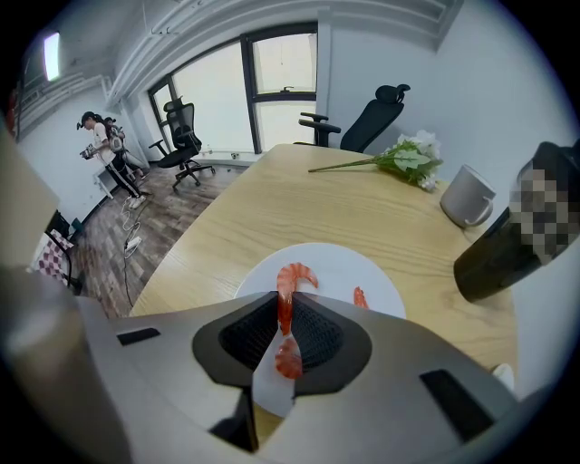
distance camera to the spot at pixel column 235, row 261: 5.8 inches
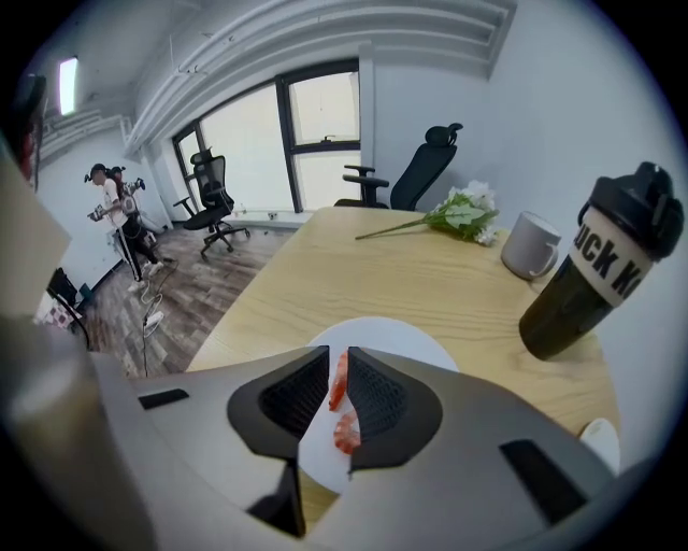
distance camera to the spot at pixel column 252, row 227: 86.4 inches
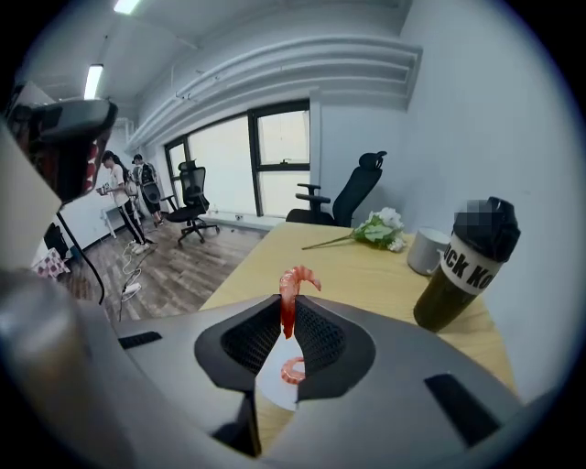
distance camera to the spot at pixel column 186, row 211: 72.1 inches
